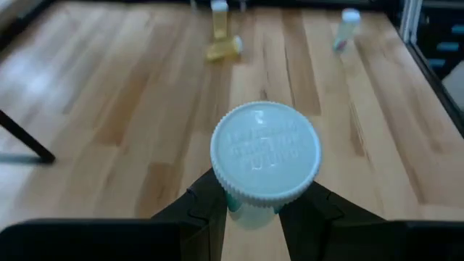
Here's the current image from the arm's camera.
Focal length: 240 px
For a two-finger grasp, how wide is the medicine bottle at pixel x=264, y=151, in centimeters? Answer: 2.8
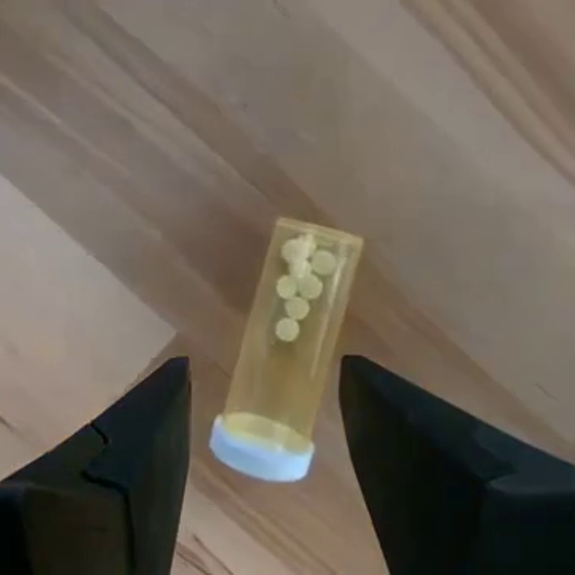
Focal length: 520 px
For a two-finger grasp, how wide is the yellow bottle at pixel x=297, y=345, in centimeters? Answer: 2.5
